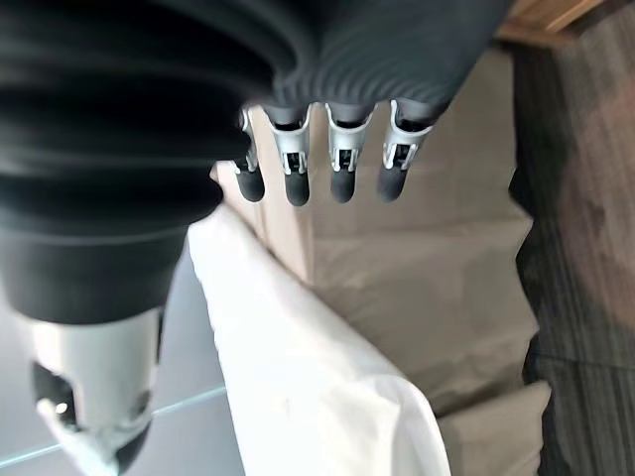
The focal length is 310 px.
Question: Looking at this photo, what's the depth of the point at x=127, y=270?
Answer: I'd say 2.4 in.

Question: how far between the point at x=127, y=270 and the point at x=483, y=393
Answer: It's about 22.1 in.

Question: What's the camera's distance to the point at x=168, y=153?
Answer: Around 2.2 in.

